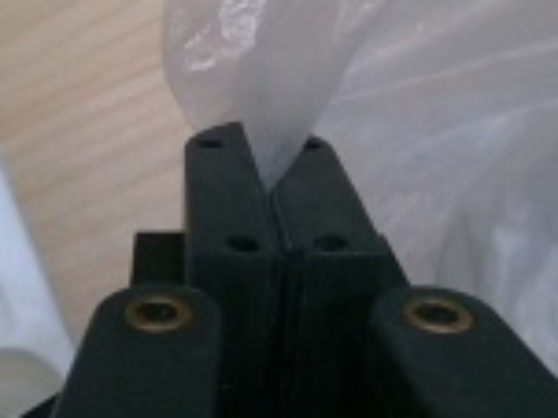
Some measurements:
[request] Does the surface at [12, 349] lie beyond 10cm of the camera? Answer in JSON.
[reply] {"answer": false}
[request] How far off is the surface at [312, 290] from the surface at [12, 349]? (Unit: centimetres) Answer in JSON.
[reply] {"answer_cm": 3.0}
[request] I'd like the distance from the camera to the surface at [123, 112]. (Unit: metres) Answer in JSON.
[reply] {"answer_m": 0.186}
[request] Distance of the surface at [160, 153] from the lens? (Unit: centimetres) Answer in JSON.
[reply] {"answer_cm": 18.3}
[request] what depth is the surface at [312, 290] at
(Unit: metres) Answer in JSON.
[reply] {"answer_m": 0.084}
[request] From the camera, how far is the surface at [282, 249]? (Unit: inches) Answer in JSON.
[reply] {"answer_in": 3.5}
